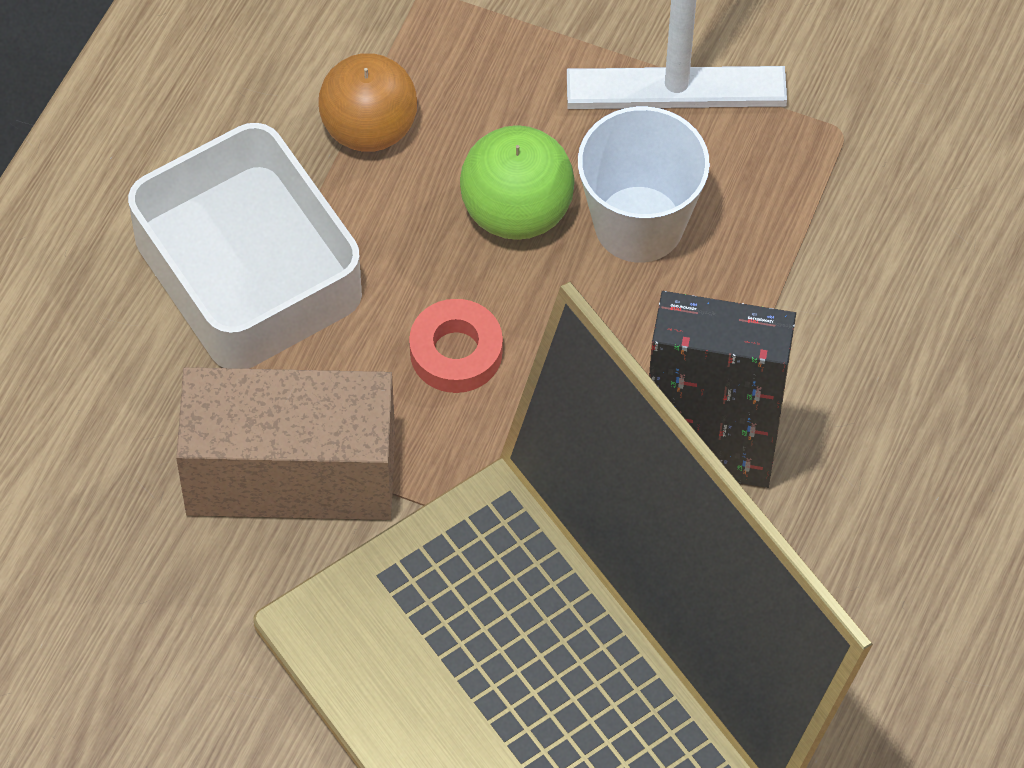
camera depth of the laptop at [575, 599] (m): 2.33
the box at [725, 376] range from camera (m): 2.26
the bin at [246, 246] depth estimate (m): 2.47
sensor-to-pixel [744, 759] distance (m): 2.27
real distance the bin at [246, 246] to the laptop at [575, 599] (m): 0.36
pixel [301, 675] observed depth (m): 2.30
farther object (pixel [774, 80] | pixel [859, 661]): pixel [774, 80]
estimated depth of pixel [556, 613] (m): 2.33
